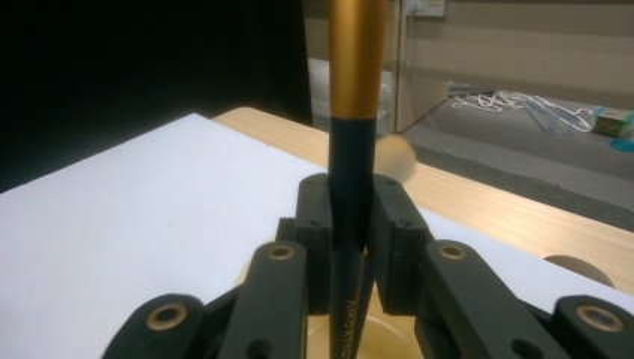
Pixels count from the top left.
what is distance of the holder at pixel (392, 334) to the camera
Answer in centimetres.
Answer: 19.9 centimetres
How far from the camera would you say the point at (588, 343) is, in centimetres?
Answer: 4.9 centimetres
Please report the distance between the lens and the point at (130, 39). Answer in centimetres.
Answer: 73.8 centimetres
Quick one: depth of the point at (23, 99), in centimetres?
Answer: 60.5 centimetres
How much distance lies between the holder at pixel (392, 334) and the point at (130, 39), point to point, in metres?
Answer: 0.828 metres
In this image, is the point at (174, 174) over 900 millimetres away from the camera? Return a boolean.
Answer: False
